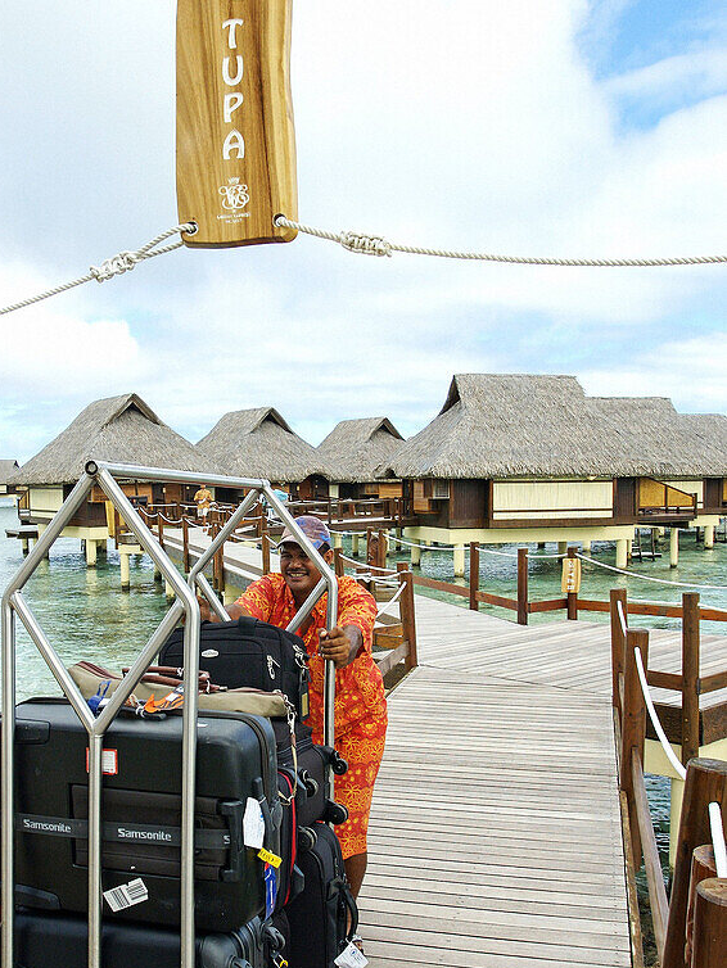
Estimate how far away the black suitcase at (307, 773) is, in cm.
266.1
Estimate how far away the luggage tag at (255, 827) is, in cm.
188.7
